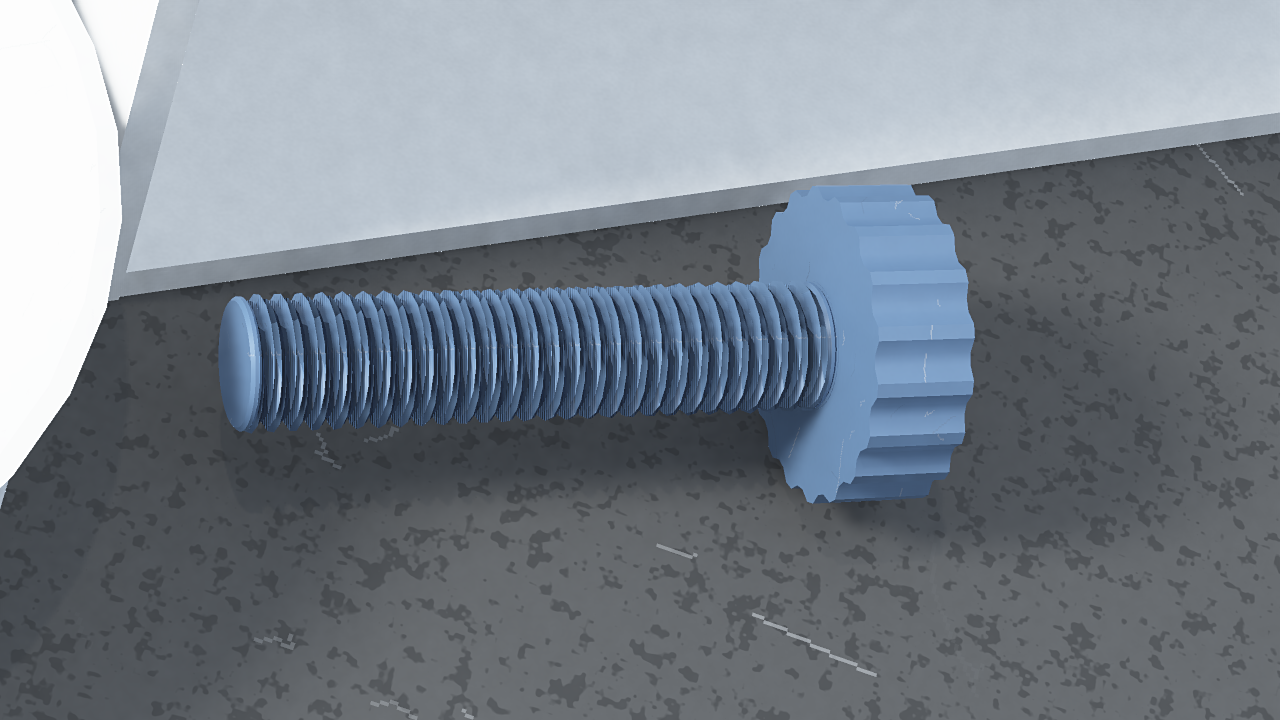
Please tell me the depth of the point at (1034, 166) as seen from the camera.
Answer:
Roughly 24.4 in.
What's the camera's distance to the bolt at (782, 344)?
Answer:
Roughly 21.3 in.
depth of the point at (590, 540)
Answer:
Roughly 21.6 in.
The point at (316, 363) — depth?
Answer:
Roughly 20.3 in.
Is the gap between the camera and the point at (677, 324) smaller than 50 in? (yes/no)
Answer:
Yes.
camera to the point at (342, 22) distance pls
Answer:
Roughly 23.1 in.
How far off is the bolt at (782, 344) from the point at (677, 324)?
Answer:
Roughly 0.7 in.
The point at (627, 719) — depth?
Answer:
Roughly 20.9 in.
